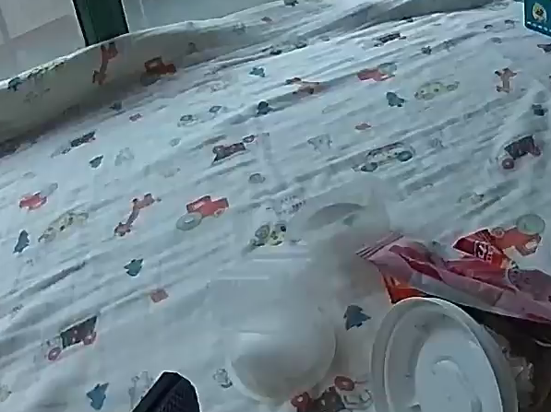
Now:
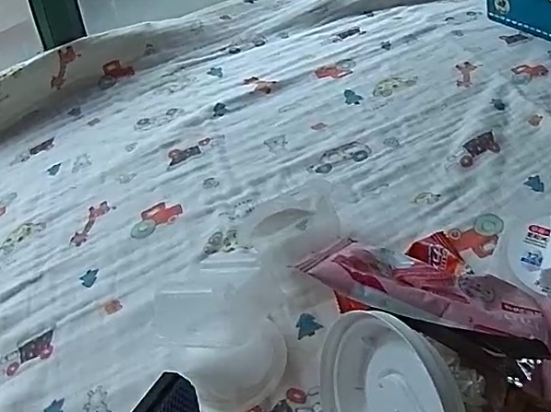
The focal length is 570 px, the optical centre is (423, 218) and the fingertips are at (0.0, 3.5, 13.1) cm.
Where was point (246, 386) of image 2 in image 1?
[296, 374]
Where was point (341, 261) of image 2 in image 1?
[397, 250]
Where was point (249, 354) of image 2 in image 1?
[300, 342]
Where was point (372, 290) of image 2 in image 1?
[429, 278]
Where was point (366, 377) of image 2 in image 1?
[417, 365]
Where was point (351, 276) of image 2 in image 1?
[409, 265]
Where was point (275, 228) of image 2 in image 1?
[325, 222]
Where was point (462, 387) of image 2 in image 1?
[515, 372]
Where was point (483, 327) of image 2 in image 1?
[534, 316]
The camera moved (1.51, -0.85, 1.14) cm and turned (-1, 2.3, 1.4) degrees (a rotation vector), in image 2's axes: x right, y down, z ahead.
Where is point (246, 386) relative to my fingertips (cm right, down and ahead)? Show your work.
In image 1: (296, 374)
Lens distortion: too large to triangulate
Depth by eye: about 28.6 cm
Right of the camera: about -9.5 cm
Down from the camera: about 9.1 cm
Offset = (right, down, depth) - fingertips = (-9.5, 9.1, 28.6) - (0.0, 3.5, 13.1) = (-9.5, 5.6, 15.5) cm
Would closing now pinch that exact spot? no
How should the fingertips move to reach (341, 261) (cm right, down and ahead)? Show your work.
In image 1: (397, 250)
Lens distortion: small
Corrected for the turn = (397, 250) rotated by (1, -2.3, -1.4) degrees = (375, 241)
Shift in x = 375 - 341 = 34 px
Pixels from centre = 375 - 423 = -48 px
Depth = (focal length * move right - pixels from centre * move ahead) / shift = (570 * 1.51 - (-48) * 1.14) / 34 = (860.7 - (-54.72)) / 34 = 915.42 / 34 = 26.9 cm
Right of the camera = (x - centre x) * depth / focal length = (341 - 423) * 26.9 / 570 = -3.9 cm
Down from the camera = (y - centre y) * depth / focal length = (261 - 218) * 26.9 / 570 = 2.0 cm
Offset = (right, down, depth) - fingertips = (-3.9, 2.0, 26.9) - (0.0, 3.5, 13.1) = (-3.9, -1.5, 13.8) cm
Would closing now pinch that exact spot? no
